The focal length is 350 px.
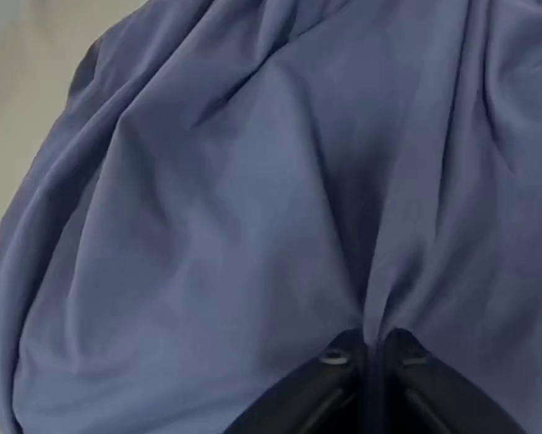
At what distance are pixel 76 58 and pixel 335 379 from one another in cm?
29.2

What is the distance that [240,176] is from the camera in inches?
5.84

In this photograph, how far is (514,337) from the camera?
0.337 ft

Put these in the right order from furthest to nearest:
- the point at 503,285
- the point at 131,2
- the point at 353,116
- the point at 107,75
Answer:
the point at 131,2, the point at 107,75, the point at 353,116, the point at 503,285

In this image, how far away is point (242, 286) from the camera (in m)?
0.137

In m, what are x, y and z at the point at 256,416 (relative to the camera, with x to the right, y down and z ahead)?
(-0.006, 0.043, 0.070)

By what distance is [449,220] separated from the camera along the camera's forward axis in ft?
0.386

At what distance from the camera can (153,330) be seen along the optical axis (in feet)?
0.506

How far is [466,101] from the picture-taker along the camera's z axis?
0.123 m

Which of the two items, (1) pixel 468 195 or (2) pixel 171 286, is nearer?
(1) pixel 468 195

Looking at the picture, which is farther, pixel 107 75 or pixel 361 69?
pixel 107 75

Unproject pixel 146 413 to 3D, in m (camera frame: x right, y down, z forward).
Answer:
(-0.064, 0.091, 0.148)

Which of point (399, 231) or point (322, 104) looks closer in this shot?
point (399, 231)

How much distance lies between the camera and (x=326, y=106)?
0.471 feet

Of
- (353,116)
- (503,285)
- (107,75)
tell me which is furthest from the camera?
(107,75)

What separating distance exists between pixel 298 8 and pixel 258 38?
0.086 feet

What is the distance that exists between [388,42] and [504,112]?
6.3cm

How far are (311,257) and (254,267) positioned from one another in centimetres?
2.3

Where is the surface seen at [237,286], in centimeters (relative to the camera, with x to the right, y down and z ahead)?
(-1.4, 2.7, 13.8)

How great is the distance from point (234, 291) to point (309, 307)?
0.101ft

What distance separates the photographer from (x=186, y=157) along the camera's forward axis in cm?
16.2

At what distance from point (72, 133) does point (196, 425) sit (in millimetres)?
178

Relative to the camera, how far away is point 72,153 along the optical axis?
18.6 cm
